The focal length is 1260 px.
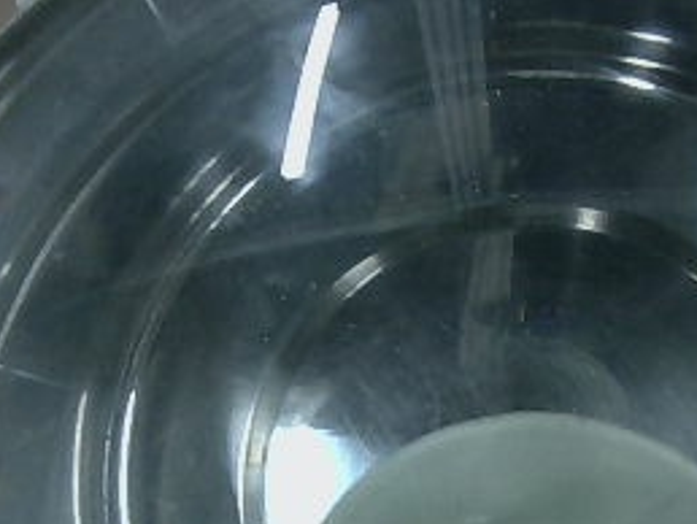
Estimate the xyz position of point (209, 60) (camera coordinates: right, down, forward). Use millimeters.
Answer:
(-24, -34, 221)

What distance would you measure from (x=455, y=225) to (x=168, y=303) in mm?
64

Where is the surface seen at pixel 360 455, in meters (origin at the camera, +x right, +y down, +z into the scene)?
(0.003, 0.044, 0.284)

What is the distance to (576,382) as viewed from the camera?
27.8 cm

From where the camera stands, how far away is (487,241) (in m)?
0.276

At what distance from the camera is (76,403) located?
248mm

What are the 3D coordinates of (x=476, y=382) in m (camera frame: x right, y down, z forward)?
(0.029, 0.027, 0.282)

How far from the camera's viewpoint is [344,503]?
6.34 inches

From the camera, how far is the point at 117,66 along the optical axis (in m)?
0.215

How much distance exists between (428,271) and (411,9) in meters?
0.075

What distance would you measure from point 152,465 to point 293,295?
0.155 ft

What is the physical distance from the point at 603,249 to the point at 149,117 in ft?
0.340

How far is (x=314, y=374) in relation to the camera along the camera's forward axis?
0.284 meters

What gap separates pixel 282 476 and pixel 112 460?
1.70 inches

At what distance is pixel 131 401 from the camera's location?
0.260m

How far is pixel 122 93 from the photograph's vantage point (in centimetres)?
21.9

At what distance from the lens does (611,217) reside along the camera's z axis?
0.875 ft
